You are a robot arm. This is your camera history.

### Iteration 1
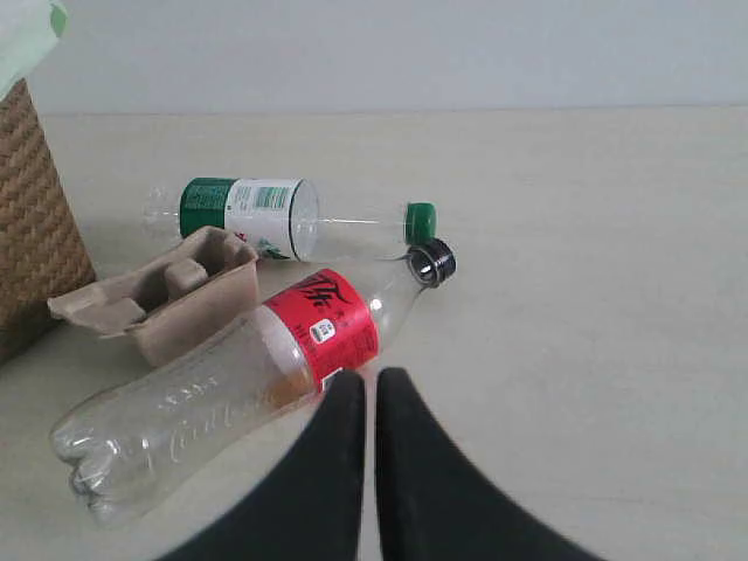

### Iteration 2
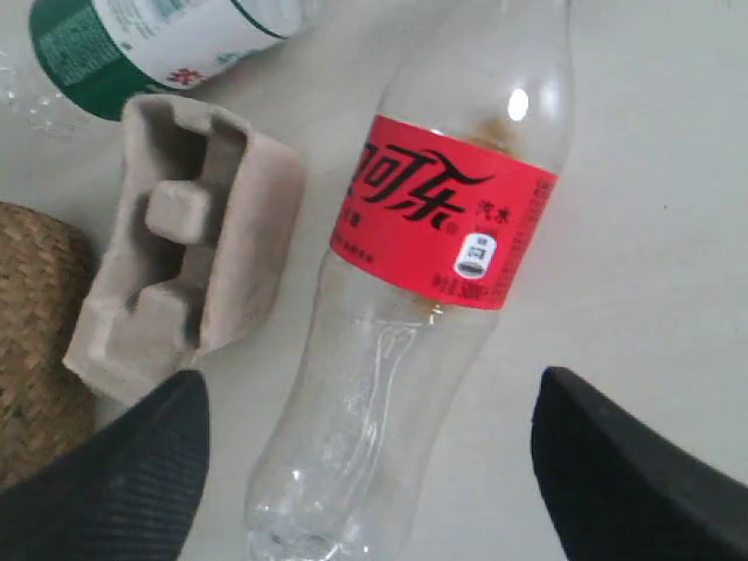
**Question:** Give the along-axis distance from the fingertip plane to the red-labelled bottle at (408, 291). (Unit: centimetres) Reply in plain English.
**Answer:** Still 5.4 cm.

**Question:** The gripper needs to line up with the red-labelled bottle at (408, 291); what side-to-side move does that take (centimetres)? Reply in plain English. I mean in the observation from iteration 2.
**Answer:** I'd say 1.2 cm to the right.

